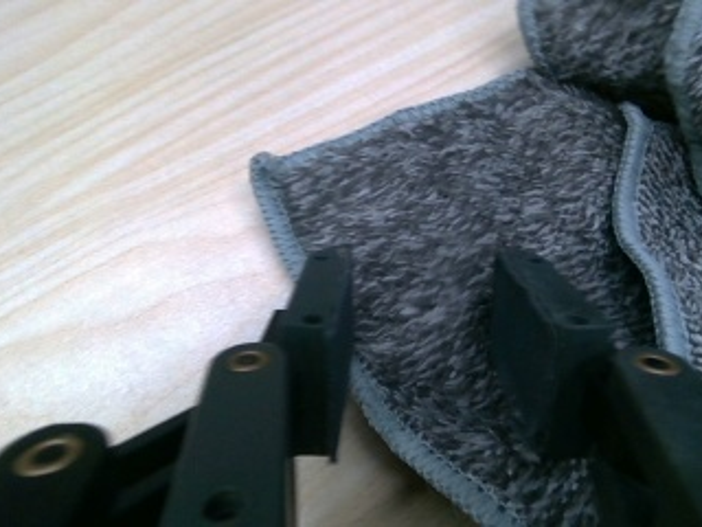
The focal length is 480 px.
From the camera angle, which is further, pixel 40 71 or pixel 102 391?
pixel 40 71

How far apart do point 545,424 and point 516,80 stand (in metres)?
0.108

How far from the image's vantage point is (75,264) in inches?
5.00

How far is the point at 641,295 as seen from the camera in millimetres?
93

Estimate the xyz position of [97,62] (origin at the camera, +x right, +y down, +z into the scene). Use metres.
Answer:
(-0.081, -0.065, 0.159)

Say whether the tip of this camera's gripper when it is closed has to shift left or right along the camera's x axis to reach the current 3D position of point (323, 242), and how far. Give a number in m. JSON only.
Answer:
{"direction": "left", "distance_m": 0.023}

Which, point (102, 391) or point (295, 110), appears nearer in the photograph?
point (102, 391)

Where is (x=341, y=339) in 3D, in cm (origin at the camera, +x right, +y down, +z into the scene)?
(-0.1, 1.3, 7.9)

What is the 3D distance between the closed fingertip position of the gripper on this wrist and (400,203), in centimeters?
2.2

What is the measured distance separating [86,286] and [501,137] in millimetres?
113

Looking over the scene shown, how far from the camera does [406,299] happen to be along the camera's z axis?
0.098 m

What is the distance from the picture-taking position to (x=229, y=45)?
6.23 inches

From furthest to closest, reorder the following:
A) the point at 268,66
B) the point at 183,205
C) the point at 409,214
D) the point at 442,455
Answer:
the point at 268,66
the point at 183,205
the point at 409,214
the point at 442,455

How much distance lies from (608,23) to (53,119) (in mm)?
162

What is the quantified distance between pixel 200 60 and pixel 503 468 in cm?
14.6

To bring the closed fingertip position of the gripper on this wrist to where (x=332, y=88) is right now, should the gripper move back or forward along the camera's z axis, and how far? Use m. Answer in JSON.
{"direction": "forward", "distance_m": 0.034}

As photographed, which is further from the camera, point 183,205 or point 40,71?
point 40,71

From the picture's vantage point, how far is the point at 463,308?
96 mm

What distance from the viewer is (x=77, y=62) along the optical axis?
0.522 feet

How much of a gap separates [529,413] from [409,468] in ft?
0.107

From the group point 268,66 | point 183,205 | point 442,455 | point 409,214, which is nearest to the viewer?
point 442,455

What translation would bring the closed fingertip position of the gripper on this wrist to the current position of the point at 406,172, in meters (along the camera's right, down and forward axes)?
(-0.004, -0.029, 0.002)

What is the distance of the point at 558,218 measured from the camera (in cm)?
10.3

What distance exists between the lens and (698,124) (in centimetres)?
11.0

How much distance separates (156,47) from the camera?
0.160 m

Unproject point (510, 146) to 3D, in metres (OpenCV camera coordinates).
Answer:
(0.041, -0.031, 0.121)

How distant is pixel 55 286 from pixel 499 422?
0.364 ft
